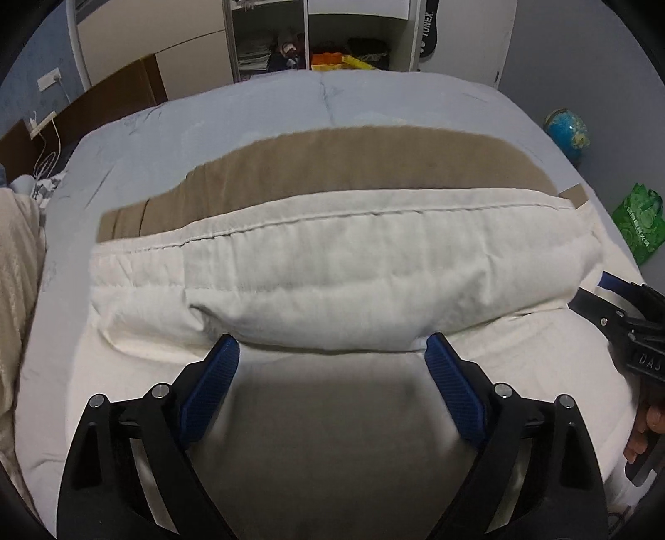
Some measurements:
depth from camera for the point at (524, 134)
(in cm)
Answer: I'd estimate 42.0 cm.
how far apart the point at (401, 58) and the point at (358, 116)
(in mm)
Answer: Looks like 1109 mm.
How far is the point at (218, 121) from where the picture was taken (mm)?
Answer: Close to 410 mm.
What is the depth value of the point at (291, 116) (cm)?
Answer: About 39.8 cm from the camera.
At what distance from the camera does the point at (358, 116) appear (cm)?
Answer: I'd estimate 39.2 cm.
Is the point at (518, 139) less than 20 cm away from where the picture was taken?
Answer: Nope.
